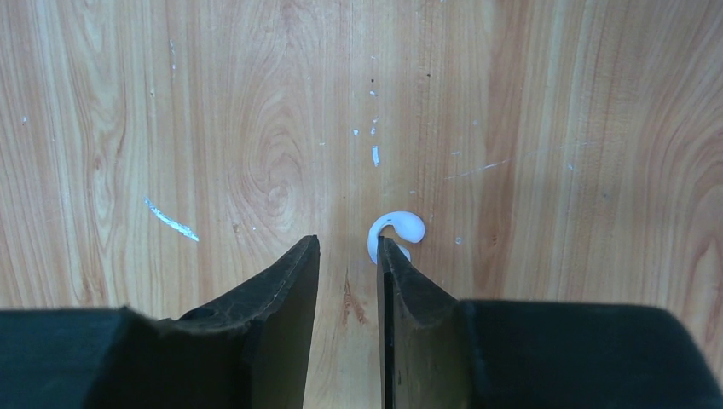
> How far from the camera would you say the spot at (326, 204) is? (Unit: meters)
approx. 0.171 meters
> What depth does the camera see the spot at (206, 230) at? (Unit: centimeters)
approx. 18.0 centimeters
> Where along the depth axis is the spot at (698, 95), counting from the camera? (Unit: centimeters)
approx. 14.5 centimeters
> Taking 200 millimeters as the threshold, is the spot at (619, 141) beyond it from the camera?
no
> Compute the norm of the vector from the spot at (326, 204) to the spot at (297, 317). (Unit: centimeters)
approx. 7.4 centimeters
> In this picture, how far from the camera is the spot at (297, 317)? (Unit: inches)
approx. 4.1 inches
